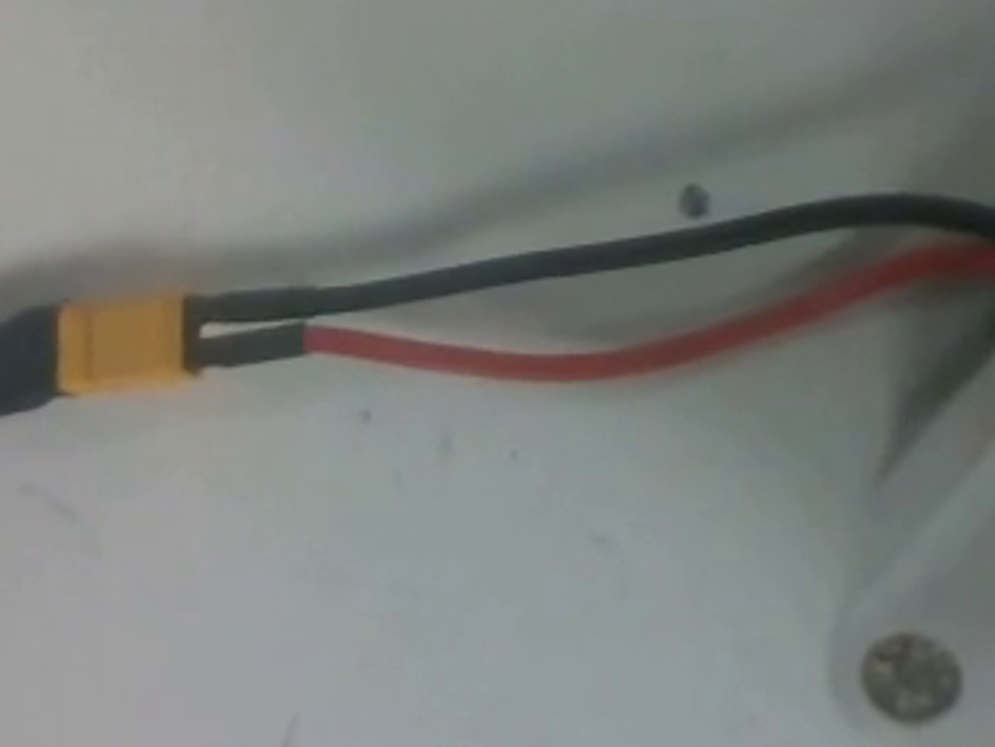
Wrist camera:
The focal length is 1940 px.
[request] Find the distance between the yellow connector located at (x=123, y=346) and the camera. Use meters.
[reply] around 0.218 m
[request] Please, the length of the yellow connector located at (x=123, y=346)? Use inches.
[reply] around 0.6 in
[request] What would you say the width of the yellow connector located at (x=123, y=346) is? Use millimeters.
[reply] around 10 mm
